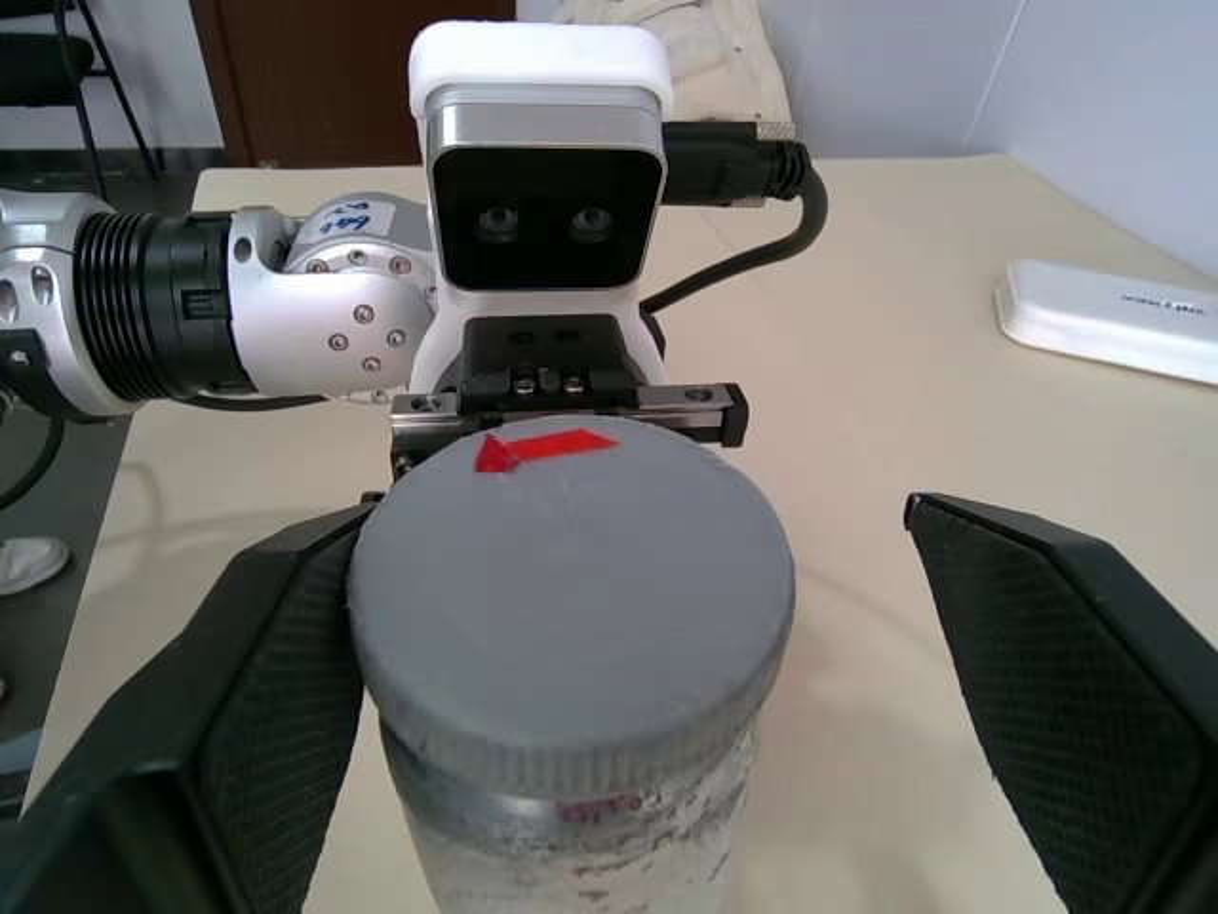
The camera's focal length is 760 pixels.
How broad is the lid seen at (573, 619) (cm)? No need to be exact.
4

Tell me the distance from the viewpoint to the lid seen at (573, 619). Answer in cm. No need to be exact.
7

